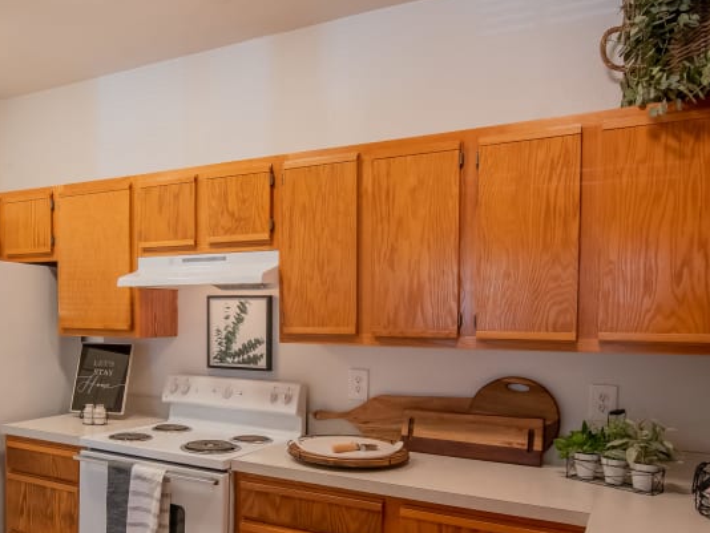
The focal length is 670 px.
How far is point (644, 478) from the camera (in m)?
2.012
